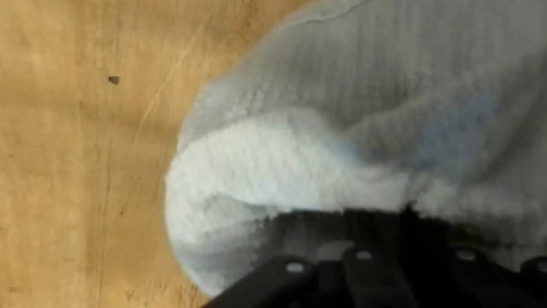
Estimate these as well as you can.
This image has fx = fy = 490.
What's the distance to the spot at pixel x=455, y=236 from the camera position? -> About 5.2 in.
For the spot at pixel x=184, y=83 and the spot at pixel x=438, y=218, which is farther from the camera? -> The spot at pixel x=184, y=83.
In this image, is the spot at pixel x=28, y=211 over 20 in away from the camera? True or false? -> False.
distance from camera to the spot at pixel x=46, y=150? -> About 11.4 in.
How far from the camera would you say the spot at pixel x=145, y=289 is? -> About 11.9 in.
